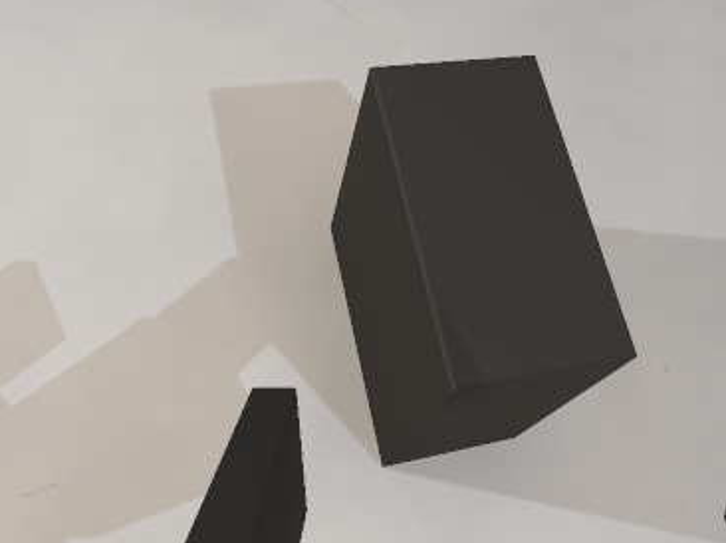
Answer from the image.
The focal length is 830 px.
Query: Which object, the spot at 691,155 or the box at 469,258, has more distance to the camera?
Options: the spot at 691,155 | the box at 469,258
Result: the spot at 691,155
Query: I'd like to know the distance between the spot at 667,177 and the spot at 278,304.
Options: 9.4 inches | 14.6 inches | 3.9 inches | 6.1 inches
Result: 6.1 inches
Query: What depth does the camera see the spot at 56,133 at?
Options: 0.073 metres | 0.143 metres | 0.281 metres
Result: 0.281 metres
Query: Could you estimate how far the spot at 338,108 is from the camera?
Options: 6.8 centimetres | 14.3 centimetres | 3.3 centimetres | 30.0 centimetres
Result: 30.0 centimetres
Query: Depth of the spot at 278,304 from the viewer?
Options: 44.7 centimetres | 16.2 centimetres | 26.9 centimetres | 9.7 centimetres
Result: 26.9 centimetres
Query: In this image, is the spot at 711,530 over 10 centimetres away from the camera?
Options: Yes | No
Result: Yes
